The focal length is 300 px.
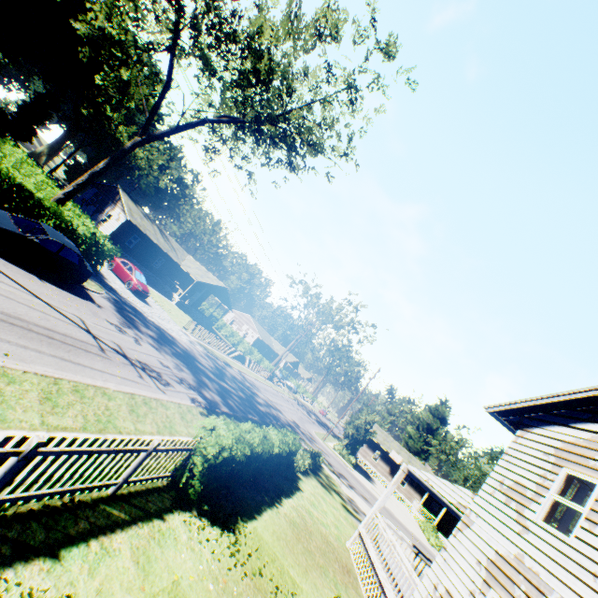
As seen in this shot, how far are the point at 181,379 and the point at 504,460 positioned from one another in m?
14.0

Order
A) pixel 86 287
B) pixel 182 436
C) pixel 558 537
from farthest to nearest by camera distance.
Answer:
1. pixel 86 287
2. pixel 182 436
3. pixel 558 537

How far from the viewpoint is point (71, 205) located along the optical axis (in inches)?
912

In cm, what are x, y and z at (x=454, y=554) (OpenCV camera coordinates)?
(452, 743, 869)

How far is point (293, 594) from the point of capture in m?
7.57

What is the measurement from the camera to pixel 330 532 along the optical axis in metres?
13.3

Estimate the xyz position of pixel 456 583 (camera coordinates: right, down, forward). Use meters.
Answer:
(4.23, 7.64, 8.03)

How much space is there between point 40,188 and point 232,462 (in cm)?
2752

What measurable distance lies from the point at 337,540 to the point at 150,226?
39532mm

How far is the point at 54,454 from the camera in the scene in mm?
4375

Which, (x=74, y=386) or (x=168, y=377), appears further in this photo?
(x=168, y=377)

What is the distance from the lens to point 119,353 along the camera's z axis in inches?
482

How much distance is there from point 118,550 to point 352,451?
1829 inches

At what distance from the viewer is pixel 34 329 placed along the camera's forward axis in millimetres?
8945

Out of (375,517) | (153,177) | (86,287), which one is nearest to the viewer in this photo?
(375,517)

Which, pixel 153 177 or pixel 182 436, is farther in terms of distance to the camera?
pixel 153 177

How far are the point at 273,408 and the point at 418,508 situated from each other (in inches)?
1252

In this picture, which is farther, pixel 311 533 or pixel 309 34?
pixel 309 34

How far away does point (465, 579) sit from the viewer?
7.89 metres

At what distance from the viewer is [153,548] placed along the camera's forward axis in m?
5.68

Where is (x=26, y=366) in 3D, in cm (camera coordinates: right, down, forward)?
(-666, 166, 732)

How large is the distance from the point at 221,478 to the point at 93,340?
7.44 metres

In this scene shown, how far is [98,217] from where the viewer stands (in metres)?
36.3
